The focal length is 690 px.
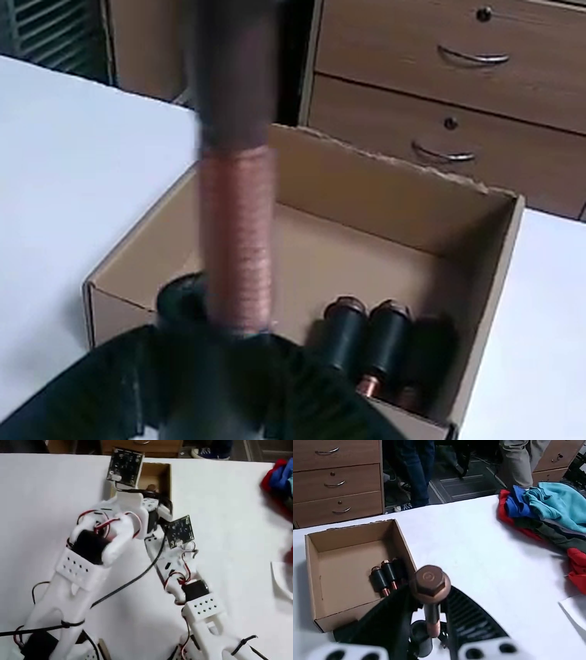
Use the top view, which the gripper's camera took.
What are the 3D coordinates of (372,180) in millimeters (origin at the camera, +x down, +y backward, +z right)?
(-21, -378, 42)

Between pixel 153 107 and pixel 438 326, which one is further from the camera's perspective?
pixel 153 107

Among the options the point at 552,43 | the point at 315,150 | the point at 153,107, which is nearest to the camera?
the point at 315,150

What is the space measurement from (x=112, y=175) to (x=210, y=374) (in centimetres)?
32.5

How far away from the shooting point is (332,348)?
307mm

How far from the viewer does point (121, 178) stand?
1.368ft

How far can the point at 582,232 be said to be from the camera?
0.422m

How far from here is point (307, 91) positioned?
130.7 cm

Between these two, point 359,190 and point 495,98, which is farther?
point 495,98

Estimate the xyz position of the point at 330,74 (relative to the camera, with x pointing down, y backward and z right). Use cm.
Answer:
(-26.0, -126.9, 6.7)

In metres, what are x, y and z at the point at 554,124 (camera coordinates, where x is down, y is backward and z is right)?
(-0.152, -1.162, 0.415)

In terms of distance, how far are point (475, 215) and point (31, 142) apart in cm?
27.3

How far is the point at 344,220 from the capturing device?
39.8cm

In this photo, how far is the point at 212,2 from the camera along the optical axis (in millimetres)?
83

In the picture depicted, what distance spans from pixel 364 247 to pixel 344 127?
3.128 ft

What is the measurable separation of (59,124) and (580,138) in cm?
93.5

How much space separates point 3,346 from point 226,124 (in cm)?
25.6

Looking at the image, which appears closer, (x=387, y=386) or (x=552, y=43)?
(x=387, y=386)

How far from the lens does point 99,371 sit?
11.2cm

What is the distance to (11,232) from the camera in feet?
1.201

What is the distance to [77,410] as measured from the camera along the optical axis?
0.336 feet

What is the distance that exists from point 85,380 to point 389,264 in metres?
0.282

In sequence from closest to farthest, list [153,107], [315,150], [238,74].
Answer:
[238,74]
[315,150]
[153,107]
